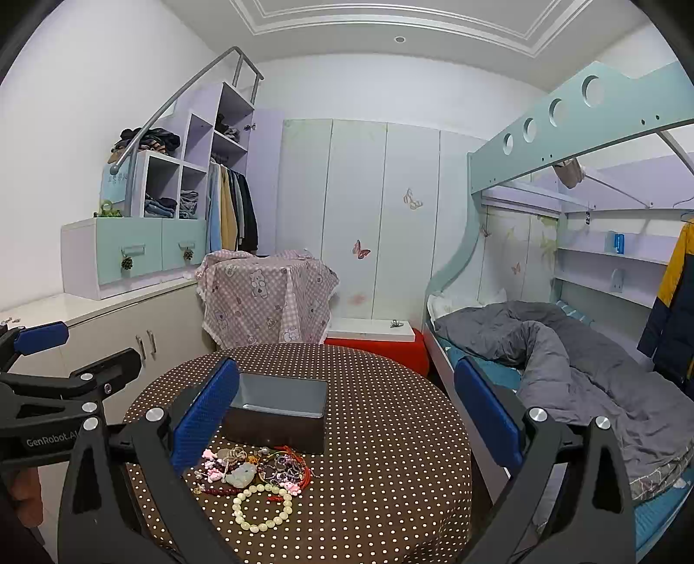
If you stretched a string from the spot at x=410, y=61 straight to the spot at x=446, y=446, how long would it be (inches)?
93.3 in

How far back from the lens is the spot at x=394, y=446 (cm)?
32.2 cm

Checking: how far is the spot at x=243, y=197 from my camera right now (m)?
1.563 m

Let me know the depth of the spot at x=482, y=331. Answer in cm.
129.9 cm

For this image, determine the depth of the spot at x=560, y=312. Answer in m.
1.264 m

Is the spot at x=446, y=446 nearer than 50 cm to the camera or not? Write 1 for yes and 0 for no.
1

